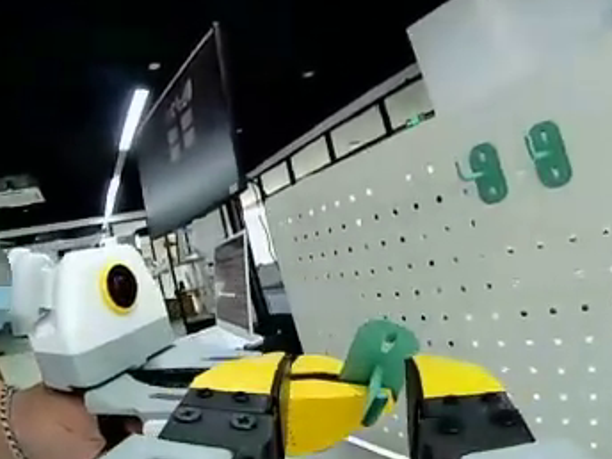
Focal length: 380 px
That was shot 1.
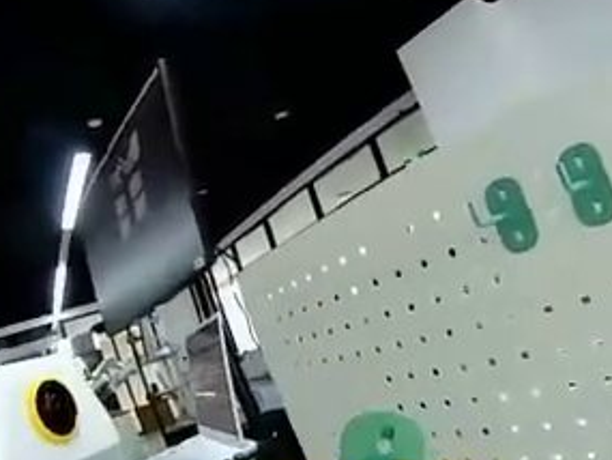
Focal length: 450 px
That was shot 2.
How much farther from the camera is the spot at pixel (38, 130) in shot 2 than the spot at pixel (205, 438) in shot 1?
2574 mm
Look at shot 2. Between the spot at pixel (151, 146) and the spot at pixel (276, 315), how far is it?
436 mm
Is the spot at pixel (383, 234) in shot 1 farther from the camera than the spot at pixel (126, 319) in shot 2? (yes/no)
no
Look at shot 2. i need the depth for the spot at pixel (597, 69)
189 mm
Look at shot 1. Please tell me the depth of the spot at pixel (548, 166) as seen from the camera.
211 mm
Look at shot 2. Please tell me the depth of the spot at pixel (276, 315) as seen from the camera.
468 mm
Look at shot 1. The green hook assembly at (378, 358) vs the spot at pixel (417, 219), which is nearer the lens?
the green hook assembly at (378, 358)
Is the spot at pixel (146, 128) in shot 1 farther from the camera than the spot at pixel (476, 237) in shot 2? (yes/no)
yes
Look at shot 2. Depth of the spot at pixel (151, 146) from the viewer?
750 mm
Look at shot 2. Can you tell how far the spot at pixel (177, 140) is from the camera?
687 mm
